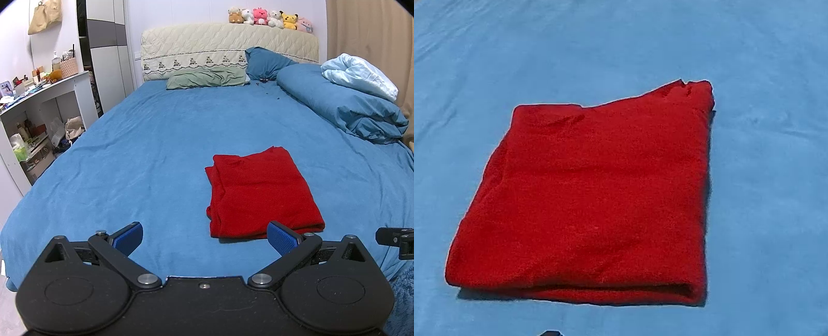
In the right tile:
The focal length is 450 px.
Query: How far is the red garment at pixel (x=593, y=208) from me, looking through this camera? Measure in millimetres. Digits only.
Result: 403
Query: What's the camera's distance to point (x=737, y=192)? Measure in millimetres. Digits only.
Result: 429
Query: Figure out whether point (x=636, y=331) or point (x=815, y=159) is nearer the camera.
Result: point (x=636, y=331)
